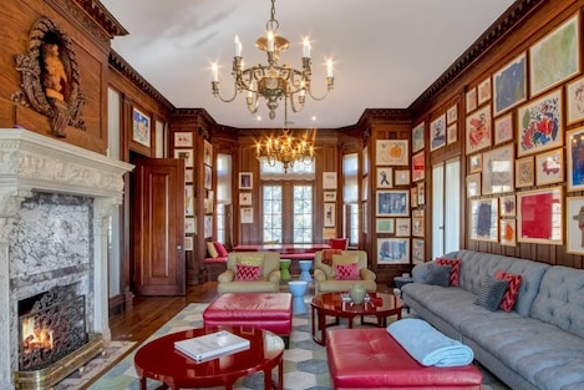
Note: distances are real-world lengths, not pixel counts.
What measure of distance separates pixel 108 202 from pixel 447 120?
4831 millimetres

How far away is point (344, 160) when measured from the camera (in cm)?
923

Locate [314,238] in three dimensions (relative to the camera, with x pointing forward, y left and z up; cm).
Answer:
(931, -55, -107)

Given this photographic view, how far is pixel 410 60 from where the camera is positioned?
5138mm

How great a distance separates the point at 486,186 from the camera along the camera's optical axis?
4707 millimetres

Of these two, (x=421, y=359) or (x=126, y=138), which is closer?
(x=421, y=359)

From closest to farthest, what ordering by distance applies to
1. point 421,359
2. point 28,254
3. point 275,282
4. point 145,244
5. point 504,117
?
point 421,359 < point 28,254 < point 504,117 < point 275,282 < point 145,244

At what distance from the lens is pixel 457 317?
11.0 feet

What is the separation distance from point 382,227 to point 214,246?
3.45m

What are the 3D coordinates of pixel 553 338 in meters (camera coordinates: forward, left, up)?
(2.55, -1.81, -0.99)

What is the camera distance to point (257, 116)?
7.93 metres

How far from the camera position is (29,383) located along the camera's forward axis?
9.04 ft

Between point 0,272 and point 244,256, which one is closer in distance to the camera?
point 0,272

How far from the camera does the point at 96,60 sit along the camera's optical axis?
4.12 m

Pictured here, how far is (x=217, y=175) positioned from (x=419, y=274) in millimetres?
5411

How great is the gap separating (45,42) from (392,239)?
239 inches

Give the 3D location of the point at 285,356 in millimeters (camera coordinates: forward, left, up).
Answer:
(3505, 56, -1509)

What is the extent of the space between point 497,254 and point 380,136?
3.74 meters

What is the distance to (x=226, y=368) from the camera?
2274 mm

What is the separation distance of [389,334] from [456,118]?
12.7 feet

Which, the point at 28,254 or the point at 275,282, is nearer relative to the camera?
the point at 28,254

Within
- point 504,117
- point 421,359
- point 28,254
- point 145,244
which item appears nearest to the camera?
point 421,359

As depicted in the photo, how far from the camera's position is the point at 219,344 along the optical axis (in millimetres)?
2581
